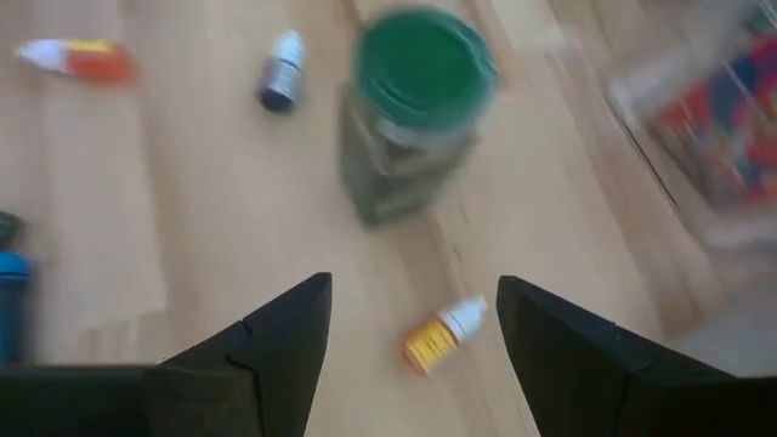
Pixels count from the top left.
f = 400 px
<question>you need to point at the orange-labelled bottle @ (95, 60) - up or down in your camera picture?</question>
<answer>up</answer>
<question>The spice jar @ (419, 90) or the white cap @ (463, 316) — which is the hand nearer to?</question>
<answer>the spice jar</answer>
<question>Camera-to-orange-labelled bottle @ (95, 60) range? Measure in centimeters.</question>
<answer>20.5 centimetres</answer>
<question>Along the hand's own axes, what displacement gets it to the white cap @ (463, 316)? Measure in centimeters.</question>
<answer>2.7 centimetres right, then 5.5 centimetres down, then 6.8 centimetres forward</answer>
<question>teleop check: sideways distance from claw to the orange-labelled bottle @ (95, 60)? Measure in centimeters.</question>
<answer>16.4 centimetres left</answer>
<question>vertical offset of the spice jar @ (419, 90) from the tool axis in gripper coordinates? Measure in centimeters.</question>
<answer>5.1 centimetres up</answer>
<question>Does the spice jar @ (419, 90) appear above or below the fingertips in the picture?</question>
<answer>above</answer>
